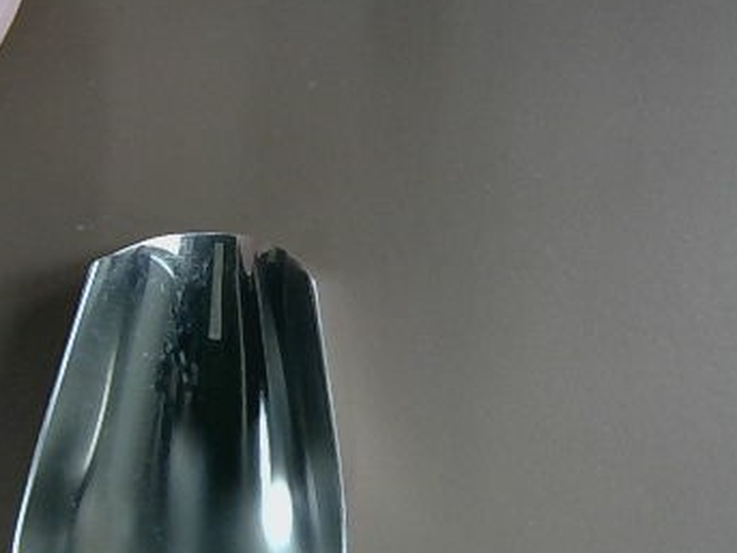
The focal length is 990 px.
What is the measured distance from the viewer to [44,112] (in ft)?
1.10

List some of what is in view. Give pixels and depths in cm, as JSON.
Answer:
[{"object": "metal scoop", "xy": [183, 491], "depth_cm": 31.1}]

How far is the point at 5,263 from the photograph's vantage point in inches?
13.23

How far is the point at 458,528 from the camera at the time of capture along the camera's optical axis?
329 mm

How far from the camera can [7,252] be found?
33.6 cm

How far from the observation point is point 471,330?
0.33 m

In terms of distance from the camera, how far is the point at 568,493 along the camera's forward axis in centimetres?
32.6

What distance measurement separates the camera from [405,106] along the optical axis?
12.96 inches

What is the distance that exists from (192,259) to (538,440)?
5.04 inches

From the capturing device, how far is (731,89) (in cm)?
32.3

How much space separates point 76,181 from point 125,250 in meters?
0.04

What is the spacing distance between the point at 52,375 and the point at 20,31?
0.11m

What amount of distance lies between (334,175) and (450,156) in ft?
0.13

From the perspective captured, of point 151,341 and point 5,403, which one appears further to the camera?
point 5,403

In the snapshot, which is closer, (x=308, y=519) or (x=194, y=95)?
(x=308, y=519)

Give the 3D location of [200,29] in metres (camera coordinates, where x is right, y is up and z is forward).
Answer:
(-0.055, 0.081, 0.333)

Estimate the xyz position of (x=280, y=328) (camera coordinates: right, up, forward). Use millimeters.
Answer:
(-28, -16, 316)
